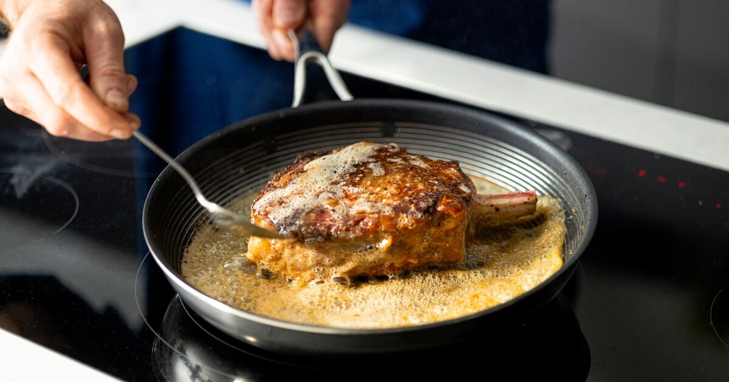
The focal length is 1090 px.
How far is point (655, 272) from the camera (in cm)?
70.6
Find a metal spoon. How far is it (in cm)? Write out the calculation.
Position in the image: (209, 205)
Opposite edges: (132, 132), (280, 237)
Apparent size = √((280 - 132)² + (237 - 132)²) = 181 px
Physical size ≈ 10.6 cm
Depth = focal length · physical size / apparent size = 1090 · 10.6 / 181 = 63.8 cm
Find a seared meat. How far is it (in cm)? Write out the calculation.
Position in the image: (371, 213)
Opposite edges: (253, 221), (535, 197)
Apparent size = √((535 - 253)² + (221 - 197)²) = 283 px
Physical size ≈ 17.4 cm
Depth = focal length · physical size / apparent size = 1090 · 17.4 / 283 = 67.0 cm
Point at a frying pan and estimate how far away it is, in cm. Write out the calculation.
Position in the image: (346, 126)
Opposite edges: (142, 218), (590, 185)
Apparent size = √((590 - 142)² + (218 - 185)²) = 449 px
Physical size ≈ 31.3 cm
Depth = focal length · physical size / apparent size = 1090 · 31.3 / 449 = 76.0 cm
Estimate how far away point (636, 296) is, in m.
0.68
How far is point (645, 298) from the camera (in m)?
0.68
